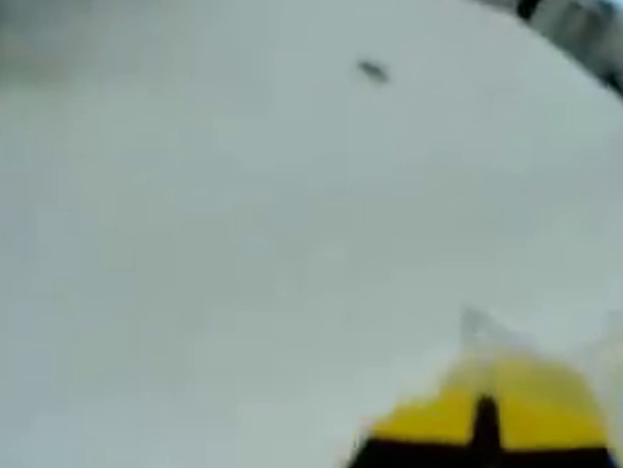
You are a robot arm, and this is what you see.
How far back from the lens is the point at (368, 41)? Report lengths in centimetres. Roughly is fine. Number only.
55
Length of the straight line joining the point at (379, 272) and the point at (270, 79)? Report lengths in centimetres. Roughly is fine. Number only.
22
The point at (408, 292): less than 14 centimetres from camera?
nope
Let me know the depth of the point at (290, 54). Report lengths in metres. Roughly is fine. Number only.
0.45
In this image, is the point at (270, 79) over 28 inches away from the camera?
nope
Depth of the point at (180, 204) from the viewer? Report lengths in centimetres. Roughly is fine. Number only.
27
